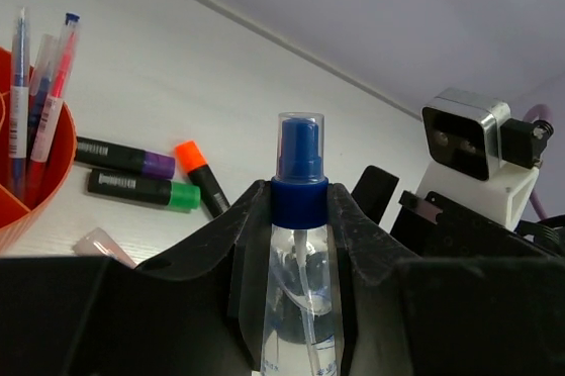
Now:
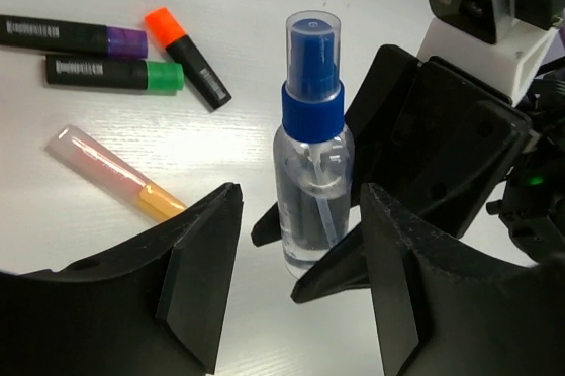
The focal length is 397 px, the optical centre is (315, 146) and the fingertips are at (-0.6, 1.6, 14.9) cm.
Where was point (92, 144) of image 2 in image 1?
[114, 247]
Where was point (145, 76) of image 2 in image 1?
[168, 194]
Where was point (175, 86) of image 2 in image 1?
[191, 205]
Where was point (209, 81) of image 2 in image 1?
[220, 204]
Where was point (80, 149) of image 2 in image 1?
[100, 252]
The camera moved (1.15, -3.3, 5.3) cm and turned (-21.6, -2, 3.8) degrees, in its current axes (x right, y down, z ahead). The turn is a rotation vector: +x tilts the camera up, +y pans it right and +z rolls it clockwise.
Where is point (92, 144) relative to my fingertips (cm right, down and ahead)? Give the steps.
In image 1: (114, 247)
Lens distortion: small
Corrected for the turn = (114, 247) rotated by (21.6, 2, -3.8) degrees = (138, 107)
Shift in x = 138 - 92 = 46 px
Pixels from centre = 138 - 315 = -177 px
Depth = (focal length * move right - pixels from centre * move ahead) / shift = (397 * 1.15 - (-177) * 5.3) / 46 = (456.55 - (-938.1)) / 46 = 1394.65 / 46 = 30.3 cm
Right of the camera = (x - centre x) * depth / focal length = (92 - 315) * 30.3 / 397 = -17.0 cm
Down from the camera = (y - centre y) * depth / focal length = (144 - 146) * 30.3 / 397 = -0.2 cm
Offset = (right, down, depth) - fingertips = (-17.0, -0.2, 30.3) - (-0.6, 1.6, 14.9) = (-16.4, -1.8, 15.4) cm
Between the fingers? no
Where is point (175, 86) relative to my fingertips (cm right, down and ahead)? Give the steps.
In image 1: (191, 205)
Lens distortion: small
Corrected for the turn = (191, 205) rotated by (21.6, 2, -3.8) degrees = (204, 61)
Shift in x = 204 - 175 = 29 px
Pixels from centre = 204 - 315 = -111 px
Depth = (focal length * move right - pixels from centre * move ahead) / shift = (397 * 1.15 - (-111) * 5.3) / 29 = (456.55 - (-588.3)) / 29 = 1044.85 / 29 = 36.0 cm
Right of the camera = (x - centre x) * depth / focal length = (175 - 315) * 36.0 / 397 = -12.7 cm
Down from the camera = (y - centre y) * depth / focal length = (86 - 146) * 36.0 / 397 = -5.4 cm
Offset = (right, down, depth) - fingertips = (-12.7, -5.4, 36.0) - (-0.6, 1.6, 14.9) = (-12.1, -7.0, 21.1) cm
Between the fingers? no
